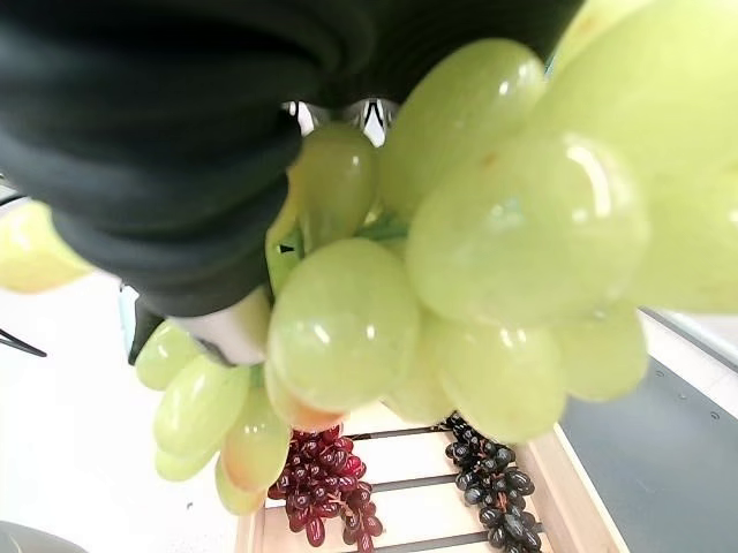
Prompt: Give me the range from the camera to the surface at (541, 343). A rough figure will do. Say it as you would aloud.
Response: seven centimetres

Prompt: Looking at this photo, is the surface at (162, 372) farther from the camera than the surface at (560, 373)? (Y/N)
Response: Y

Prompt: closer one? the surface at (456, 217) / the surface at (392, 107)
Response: the surface at (456, 217)

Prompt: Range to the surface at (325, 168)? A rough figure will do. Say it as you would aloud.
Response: eight centimetres

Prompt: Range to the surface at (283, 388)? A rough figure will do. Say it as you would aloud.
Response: eight centimetres

